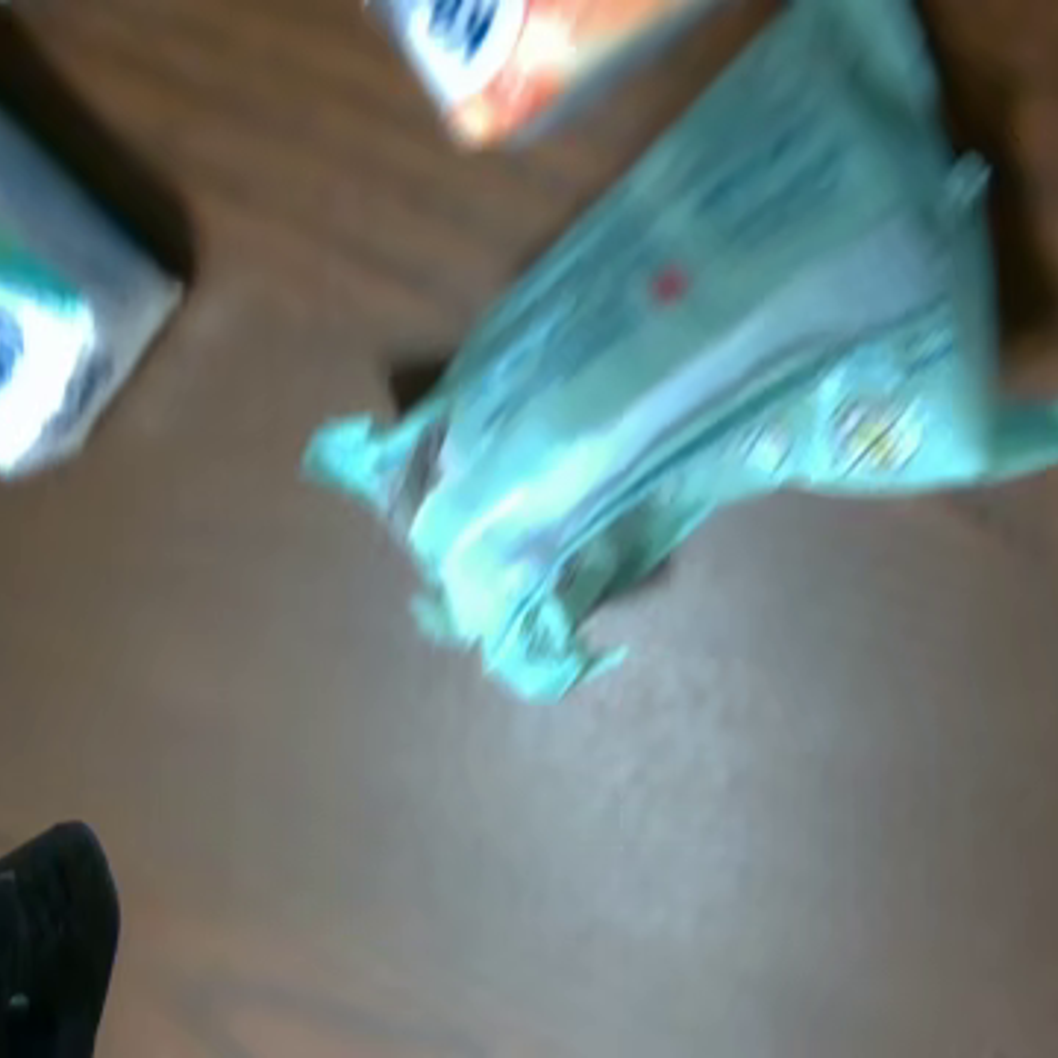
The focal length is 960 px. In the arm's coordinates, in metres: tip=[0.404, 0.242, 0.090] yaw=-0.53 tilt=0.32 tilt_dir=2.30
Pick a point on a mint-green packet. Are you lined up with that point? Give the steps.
Mint-green packet: pixel (736, 351)
Where the gripper would land: (726, 544)
Gap right in the picture ≈ 0.006 m
Gap up in the picture ≈ 0.044 m
Picture right, in the arm's axes = (cos(yaw), sin(yaw)) = (cos(-0.53), sin(-0.53)) = (0.863, -0.506)
Picture up, in the arm's axes = (-sin(yaw), cos(yaw)) = (0.506, 0.863)
Move = gap right · picture right + gap up · picture up = 0.006 · (0.863, -0.506) + 0.044 · (0.506, 0.863) = (0.027, 0.035) m
Goal = tip + move = (0.404, 0.242) + (0.027, 0.035) = (0.431, 0.277) m
Length of the move = √(0.027² + 0.035²) = 0.044 m
Lined up (within 0.02 m)? 0.044 ≥ 0.02, so no
